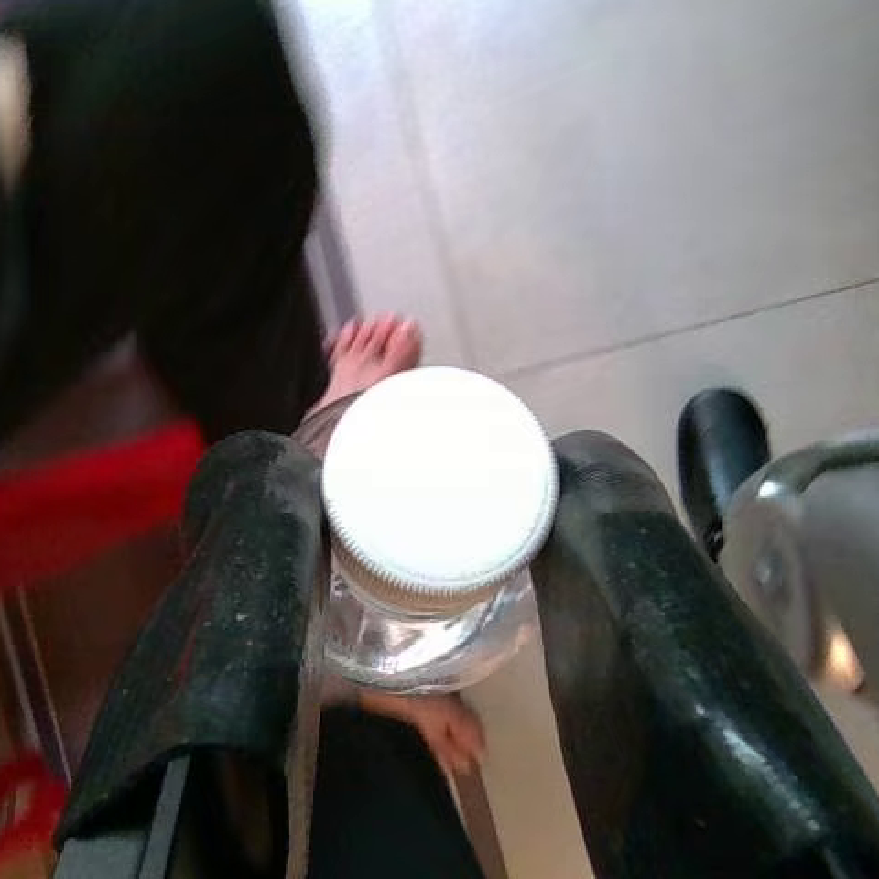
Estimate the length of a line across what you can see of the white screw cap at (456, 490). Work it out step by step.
Physical span: about 2.7 cm
Endpoints: (323, 490), (557, 490)
Span in pixels = 557 - 323 = 234 px
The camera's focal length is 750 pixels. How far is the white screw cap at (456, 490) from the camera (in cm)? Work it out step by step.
Distance = focal length * physical span / span in pixels = 750 * 2.7 / 234 = 8.7 cm
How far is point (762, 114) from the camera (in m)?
0.603
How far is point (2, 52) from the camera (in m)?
0.199
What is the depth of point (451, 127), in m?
0.663
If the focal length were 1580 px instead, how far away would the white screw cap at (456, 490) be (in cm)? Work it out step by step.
Distance = focal length * physical span / span in pixels = 1580 * 2.7 / 234 = 18.2 cm
